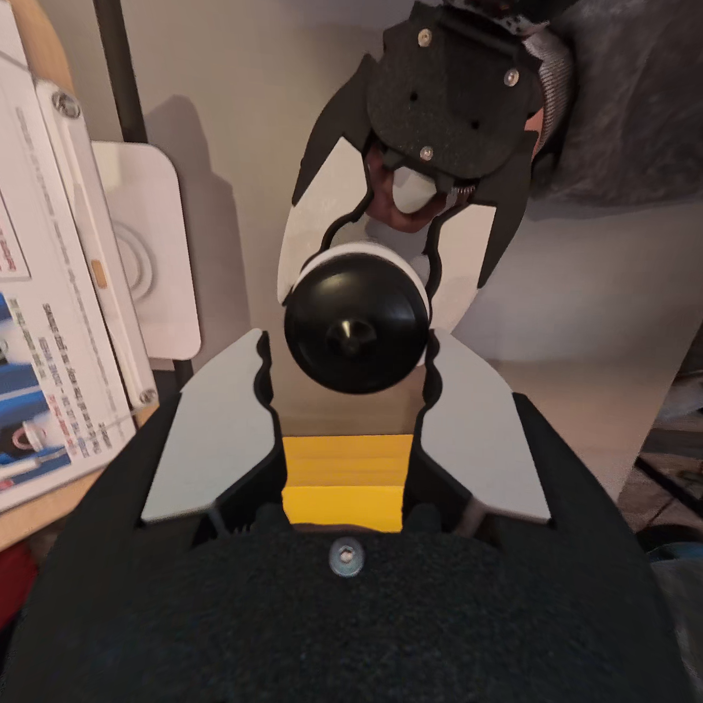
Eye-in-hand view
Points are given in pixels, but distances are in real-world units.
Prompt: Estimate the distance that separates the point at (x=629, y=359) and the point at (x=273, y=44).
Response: About 47.5 centimeters

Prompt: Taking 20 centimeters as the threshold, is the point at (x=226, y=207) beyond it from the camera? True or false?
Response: True

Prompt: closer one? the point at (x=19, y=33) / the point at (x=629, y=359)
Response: The point at (x=19, y=33)

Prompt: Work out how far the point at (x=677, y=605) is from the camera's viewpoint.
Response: About 33.0 centimeters

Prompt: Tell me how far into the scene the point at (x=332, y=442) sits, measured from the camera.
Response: About 38.1 centimeters

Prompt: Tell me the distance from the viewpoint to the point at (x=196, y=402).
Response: About 8.5 centimeters

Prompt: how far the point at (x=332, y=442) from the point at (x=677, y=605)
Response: About 42.7 centimeters

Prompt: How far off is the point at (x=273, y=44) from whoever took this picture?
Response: About 25.4 centimeters

